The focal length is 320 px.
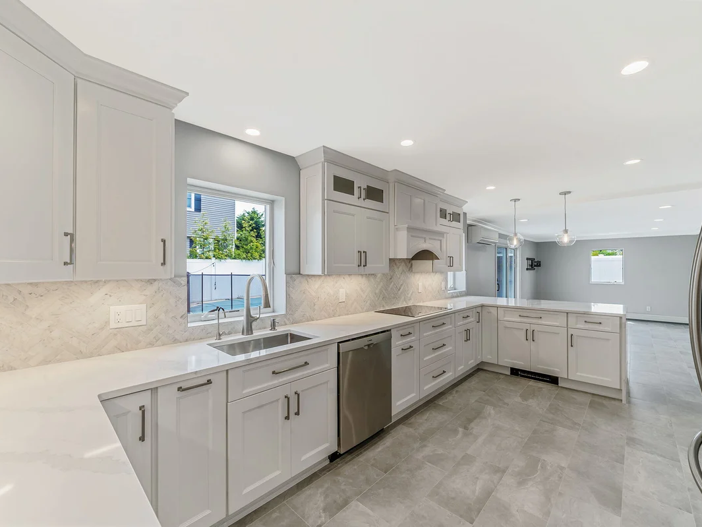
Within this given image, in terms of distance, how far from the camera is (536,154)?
111 inches

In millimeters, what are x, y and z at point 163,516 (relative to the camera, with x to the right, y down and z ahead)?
(-879, 1197, 1570)

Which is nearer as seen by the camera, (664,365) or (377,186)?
(377,186)

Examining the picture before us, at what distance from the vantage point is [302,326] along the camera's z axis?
2.78 metres

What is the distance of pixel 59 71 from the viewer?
150 cm

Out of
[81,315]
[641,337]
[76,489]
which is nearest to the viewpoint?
[76,489]

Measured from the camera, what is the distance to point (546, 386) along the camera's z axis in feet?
12.2

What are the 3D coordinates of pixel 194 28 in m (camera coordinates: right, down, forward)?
(-0.66, -1.00, 1.41)

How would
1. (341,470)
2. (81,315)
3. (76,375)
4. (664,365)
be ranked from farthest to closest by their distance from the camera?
(664,365) → (341,470) → (81,315) → (76,375)

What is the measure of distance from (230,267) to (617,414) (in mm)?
3862

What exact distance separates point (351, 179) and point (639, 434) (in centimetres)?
336

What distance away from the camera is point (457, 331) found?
3.76 meters

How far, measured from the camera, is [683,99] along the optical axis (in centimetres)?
186

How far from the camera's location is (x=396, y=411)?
9.35ft

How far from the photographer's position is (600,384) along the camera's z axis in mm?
3376

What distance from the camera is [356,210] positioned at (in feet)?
10.2

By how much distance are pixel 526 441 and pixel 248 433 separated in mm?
2190

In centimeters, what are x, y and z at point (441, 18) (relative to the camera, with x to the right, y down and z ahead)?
(38, -102, 132)

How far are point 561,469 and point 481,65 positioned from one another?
2.66 m

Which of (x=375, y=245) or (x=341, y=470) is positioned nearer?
(x=341, y=470)

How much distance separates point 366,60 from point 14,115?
1.47 metres

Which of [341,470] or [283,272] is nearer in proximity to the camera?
[341,470]

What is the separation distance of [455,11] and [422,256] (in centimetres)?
285
